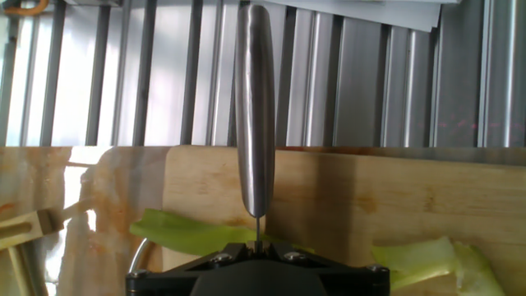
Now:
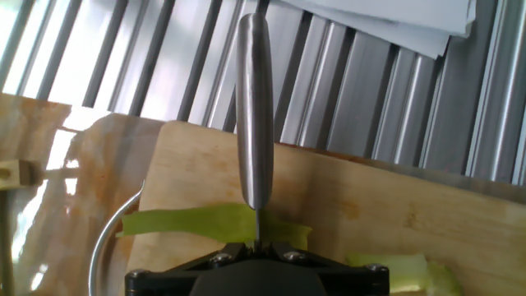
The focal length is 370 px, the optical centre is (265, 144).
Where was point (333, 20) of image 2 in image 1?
[318, 11]
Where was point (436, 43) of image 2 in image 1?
[428, 15]
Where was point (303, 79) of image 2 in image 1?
[298, 78]
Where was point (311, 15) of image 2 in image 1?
[295, 9]
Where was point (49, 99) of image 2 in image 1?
[53, 144]
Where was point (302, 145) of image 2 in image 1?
[308, 146]
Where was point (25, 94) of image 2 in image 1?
[28, 143]
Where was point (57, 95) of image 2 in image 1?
[60, 139]
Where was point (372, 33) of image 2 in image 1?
[360, 17]
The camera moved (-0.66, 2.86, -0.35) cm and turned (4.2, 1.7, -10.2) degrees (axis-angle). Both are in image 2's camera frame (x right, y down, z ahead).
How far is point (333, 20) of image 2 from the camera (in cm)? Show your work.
In image 1: (318, 11)
Lens distortion: small
Without the rotation = (318, 11) rotated by (-4.2, -1.7, 10.2) degrees = (326, 51)
Disparity in y = 51 − 20 = 31 px
Pixels from centre = 51 − 144 = -93 px
Depth = (focal length × move down − pixels from centre × move ahead) / disparity = (370 × 2.86 − (-93) × (-0.35)) / 31 = (1058.2 − 32.55) / 31 = 1025.65 / 31 = 33.1 cm
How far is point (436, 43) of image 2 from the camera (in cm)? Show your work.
In image 1: (428, 15)
Lens distortion: small
Without the rotation = (428, 15) rotated by (-4.2, -1.7, 10.2) degrees = (429, 75)
Disparity in y = 75 − 43 = 32 px
Pixels from centre = 75 − 144 = -69 px
Depth = (focal length × move down − pixels from centre × move ahead) / disparity = (370 × 2.86 − (-69) × (-0.35)) / 32 = (1058.2 − 24.15) / 32 = 1034.05 / 32 = 32.3 cm
